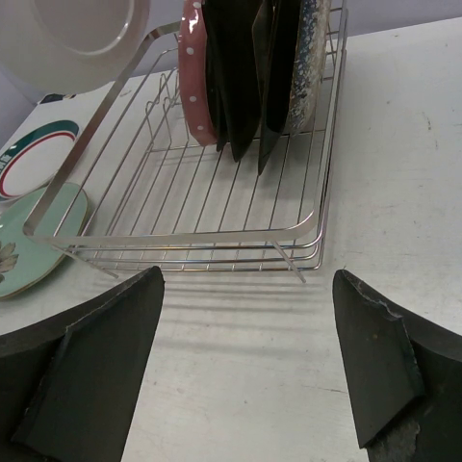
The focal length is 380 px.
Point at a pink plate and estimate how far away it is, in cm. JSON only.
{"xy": [192, 34], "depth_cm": 37.9}
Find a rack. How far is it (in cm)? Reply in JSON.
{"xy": [178, 207], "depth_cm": 49.4}
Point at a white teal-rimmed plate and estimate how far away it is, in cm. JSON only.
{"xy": [30, 163], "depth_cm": 68.4}
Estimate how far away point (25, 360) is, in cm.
6.4
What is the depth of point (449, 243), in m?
0.35
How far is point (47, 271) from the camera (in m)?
0.47
